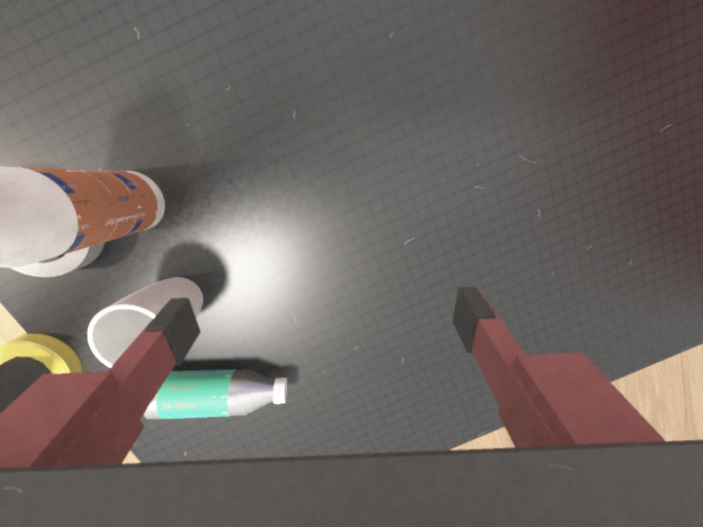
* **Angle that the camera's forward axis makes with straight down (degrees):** 17
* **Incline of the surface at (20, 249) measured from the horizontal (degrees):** 65
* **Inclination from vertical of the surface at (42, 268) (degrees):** 90
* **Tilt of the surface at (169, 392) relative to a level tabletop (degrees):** 43
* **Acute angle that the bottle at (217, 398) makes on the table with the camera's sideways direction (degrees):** 2
